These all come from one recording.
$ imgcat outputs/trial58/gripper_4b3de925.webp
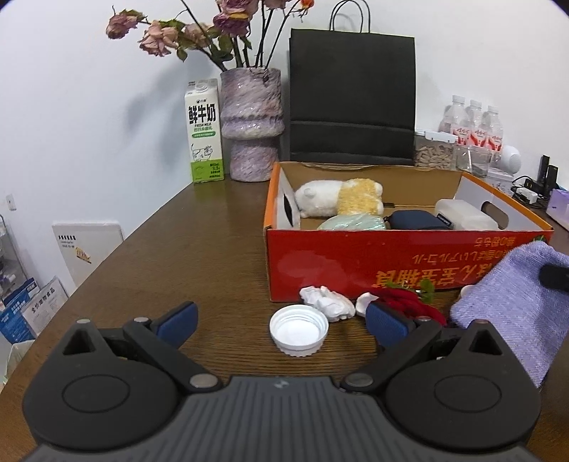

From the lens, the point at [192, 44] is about 38.9 cm away.
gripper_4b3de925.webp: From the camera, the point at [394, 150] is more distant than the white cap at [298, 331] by 30.7 cm.
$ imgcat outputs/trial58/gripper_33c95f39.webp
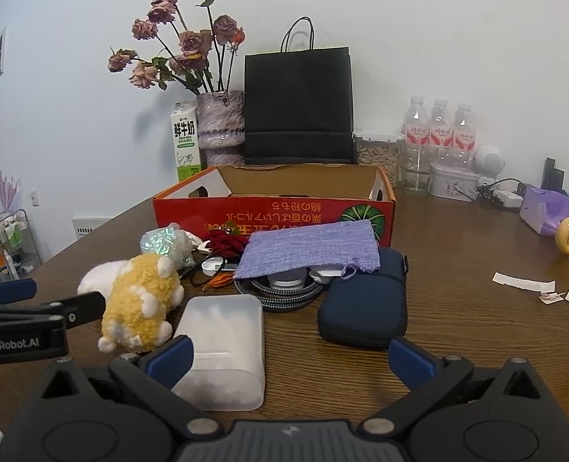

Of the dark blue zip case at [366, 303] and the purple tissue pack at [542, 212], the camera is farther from the purple tissue pack.
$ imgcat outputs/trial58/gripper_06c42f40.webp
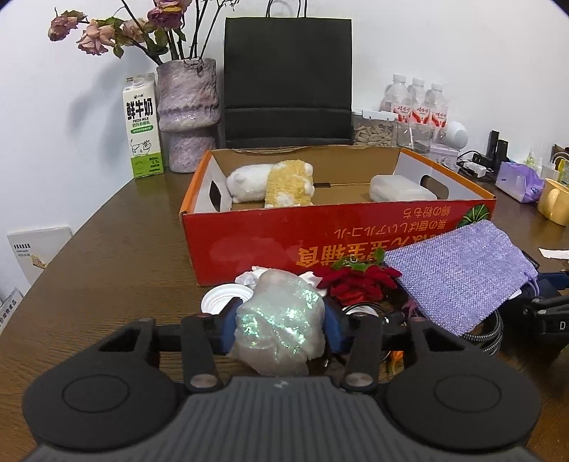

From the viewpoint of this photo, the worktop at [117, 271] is 24.6 cm away.
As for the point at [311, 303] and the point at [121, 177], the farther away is the point at [121, 177].
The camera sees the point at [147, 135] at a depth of 49.1 cm.
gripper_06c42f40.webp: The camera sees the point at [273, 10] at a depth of 45.3 cm.
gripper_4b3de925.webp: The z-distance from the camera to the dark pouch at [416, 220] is 30.0 cm.
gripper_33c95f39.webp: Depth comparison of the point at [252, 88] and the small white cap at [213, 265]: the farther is the point at [252, 88].
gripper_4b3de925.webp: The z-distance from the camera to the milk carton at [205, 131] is 52.6 cm.
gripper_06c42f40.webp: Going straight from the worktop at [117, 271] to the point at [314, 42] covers 51.4 cm.
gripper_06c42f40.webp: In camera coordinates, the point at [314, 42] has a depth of 41.6 cm.
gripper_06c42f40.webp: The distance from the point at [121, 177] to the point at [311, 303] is 69.8 cm.
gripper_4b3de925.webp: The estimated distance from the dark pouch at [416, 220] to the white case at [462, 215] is 7.0 cm.
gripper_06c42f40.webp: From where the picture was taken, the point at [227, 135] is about 49.6 cm away.
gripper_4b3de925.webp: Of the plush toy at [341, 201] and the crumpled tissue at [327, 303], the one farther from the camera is the plush toy.
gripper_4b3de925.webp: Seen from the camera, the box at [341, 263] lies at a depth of 20.1 cm.
